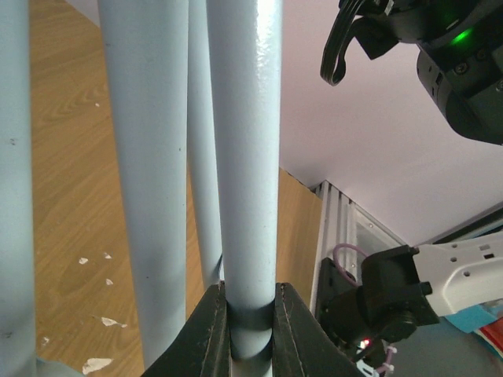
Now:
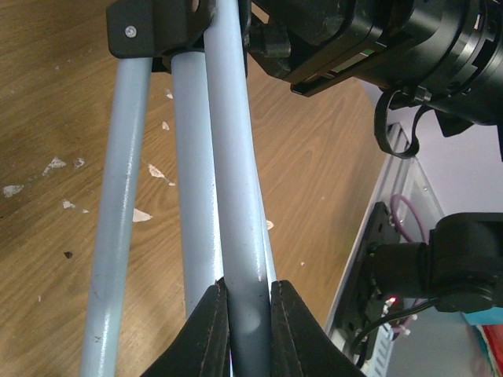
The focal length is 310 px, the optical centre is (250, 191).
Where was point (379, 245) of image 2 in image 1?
[331, 299]
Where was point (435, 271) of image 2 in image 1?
[368, 312]
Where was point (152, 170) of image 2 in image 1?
[105, 320]
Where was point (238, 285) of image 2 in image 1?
moved
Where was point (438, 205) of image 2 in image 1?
[391, 233]
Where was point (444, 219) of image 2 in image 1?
[364, 262]
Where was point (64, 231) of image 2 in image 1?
out of view
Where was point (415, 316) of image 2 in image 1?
[394, 349]
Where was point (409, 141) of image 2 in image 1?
[341, 191]
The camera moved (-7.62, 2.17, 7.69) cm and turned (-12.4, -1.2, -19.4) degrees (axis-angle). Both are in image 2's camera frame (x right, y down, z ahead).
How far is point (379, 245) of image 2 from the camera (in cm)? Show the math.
Same point in image 1: (331, 299)
Lens distortion: small
Corrected for the turn = (331, 299) rotated by (12.4, 1.2, 19.4) degrees = (306, 250)
Disparity in x = 306 − 379 = -73 px
Pixels from centre = 306 − 250 = 56 px
Depth = (focal length × move right − pixels from centre × move ahead) / disparity = (310 × (-7.62) − 56 × 7.69) / (-73) = (-2362.2 − 430.64) / (-73) = -2792.84 / (-73) = 38.3 cm
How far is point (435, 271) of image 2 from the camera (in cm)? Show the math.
Same point in image 1: (368, 312)
Lens distortion: small
Corrected for the turn = (368, 312) rotated by (12.4, 1.2, 19.4) degrees = (334, 272)
Disparity in x = 334 − 435 = -101 px
Pixels from centre = 334 − 250 = 84 px
Depth = (focal length × move right − pixels from centre × move ahead) / disparity = (310 × (-7.62) − 84 × 7.69) / (-101) = (-2362.2 − 645.96) / (-101) = -3008.16 / (-101) = 29.8 cm
